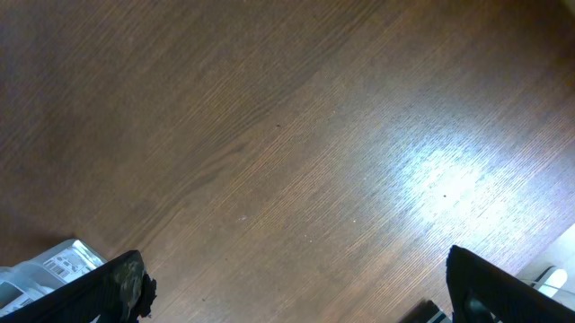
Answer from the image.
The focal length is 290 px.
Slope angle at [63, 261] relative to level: 87°
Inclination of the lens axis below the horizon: 80°
